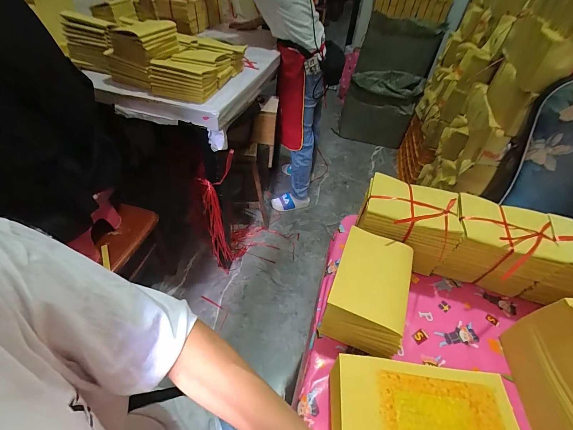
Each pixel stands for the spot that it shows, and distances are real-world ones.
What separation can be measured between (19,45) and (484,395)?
101.2 centimetres

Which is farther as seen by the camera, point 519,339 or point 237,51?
point 237,51

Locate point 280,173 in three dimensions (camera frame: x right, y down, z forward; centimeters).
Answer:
(-3.7, -28.3, 193.6)

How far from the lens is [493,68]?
3.925 feet

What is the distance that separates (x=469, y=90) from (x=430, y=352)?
4.349ft

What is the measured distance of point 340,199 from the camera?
1.82 metres

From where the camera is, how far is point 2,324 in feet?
0.60

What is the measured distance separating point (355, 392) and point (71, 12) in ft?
4.15

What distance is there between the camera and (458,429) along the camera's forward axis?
0.36 metres

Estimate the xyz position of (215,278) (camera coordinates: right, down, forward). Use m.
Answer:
(-0.343, 0.306, 1.387)

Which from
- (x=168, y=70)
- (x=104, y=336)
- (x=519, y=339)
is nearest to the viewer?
(x=104, y=336)

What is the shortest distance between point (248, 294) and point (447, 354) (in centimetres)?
95.5

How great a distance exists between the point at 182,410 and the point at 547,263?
2.174 ft

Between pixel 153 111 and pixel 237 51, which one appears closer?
pixel 153 111

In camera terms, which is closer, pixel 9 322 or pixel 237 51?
pixel 9 322

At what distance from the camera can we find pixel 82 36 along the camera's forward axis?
36.17 inches

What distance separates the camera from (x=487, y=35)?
4.388 ft

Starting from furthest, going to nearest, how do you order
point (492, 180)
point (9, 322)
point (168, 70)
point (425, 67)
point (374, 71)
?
point (425, 67)
point (374, 71)
point (492, 180)
point (168, 70)
point (9, 322)

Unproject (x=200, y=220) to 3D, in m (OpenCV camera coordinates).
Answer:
(-0.455, 0.031, 1.515)

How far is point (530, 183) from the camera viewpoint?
1.02 meters

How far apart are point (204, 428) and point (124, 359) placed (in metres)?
0.32

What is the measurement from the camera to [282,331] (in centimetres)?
122.4

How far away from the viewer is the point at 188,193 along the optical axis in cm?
149.7
